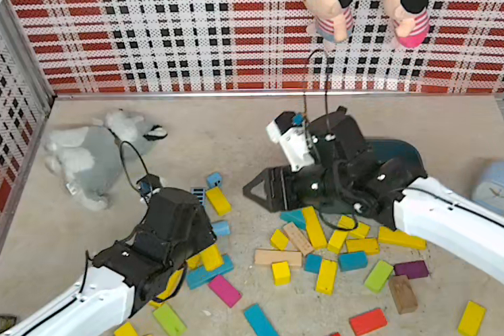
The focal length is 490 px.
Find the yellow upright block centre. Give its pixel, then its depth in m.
(327, 276), 0.926 m
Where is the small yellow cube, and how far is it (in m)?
(283, 274), 0.914 m
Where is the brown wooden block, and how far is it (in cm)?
(403, 295), 88.4 cm
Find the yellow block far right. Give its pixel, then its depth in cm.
(467, 328), 85.9 cm
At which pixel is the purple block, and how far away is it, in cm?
(411, 269), 93.8 cm
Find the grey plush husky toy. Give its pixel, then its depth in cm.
(89, 159), 99.0 cm
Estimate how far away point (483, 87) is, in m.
1.256
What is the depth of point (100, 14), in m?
1.099
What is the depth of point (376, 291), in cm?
91.2
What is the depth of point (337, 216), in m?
1.009
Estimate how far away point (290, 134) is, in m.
0.751
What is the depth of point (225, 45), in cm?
118.8
